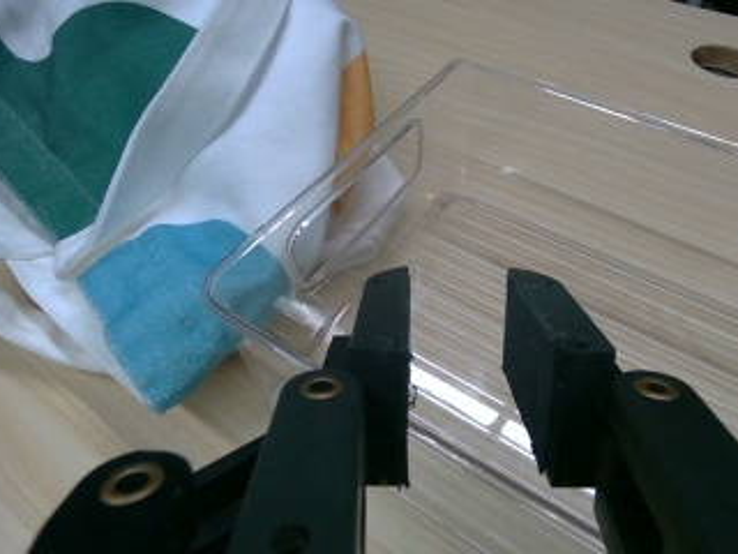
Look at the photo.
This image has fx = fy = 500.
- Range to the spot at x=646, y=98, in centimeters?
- Depth: 32.7 centimeters.
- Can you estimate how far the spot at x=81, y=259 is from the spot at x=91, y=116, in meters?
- My estimate is 0.086 meters.
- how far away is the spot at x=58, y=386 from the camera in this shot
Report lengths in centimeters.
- The depth is 21.8 centimeters.
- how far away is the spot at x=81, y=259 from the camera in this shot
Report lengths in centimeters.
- Roughly 20.5 centimeters from the viewpoint.
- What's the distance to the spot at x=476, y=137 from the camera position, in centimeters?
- Roughly 27.5 centimeters.
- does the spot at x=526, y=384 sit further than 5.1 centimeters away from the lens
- yes
